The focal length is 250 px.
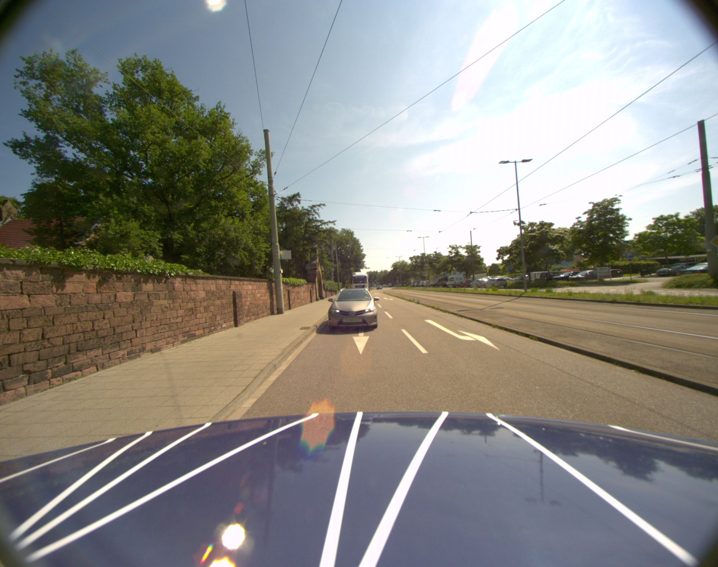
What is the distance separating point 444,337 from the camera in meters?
7.79

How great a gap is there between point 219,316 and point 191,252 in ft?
46.5

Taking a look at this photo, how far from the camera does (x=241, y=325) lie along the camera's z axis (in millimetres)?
10399

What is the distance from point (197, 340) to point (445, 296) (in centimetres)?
2324

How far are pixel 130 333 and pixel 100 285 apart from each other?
1184 mm

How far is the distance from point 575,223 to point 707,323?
30.0 meters

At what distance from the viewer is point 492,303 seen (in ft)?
53.4

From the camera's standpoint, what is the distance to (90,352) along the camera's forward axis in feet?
15.3

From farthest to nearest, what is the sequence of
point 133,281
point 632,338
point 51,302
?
point 632,338
point 133,281
point 51,302

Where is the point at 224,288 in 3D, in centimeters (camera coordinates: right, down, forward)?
(-504, 6, 932)

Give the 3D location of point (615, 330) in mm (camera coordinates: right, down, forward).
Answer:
(7149, 1241, 7051)

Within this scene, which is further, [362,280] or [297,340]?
[362,280]

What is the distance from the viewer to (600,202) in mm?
29954

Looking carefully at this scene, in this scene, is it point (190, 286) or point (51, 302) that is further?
point (190, 286)

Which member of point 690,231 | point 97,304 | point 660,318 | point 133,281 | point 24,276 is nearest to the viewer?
point 24,276

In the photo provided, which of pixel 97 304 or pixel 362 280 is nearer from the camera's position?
pixel 97 304

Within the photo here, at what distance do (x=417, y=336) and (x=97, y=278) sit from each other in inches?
302

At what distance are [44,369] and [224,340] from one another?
416cm

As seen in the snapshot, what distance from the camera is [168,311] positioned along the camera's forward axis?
661 centimetres

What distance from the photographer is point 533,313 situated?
11081mm

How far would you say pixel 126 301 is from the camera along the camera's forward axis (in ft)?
17.9

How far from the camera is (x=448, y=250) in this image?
56.0 meters

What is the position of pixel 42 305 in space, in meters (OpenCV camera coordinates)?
(-5.08, 0.31, 4.03)
